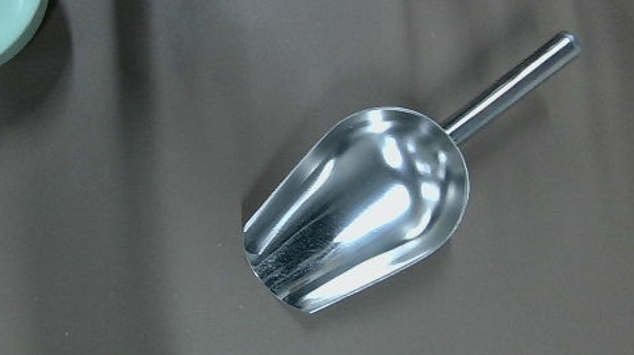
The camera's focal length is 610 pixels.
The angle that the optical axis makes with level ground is 81°.
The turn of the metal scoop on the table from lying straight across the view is 45°.
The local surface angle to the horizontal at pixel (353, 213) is 8°.
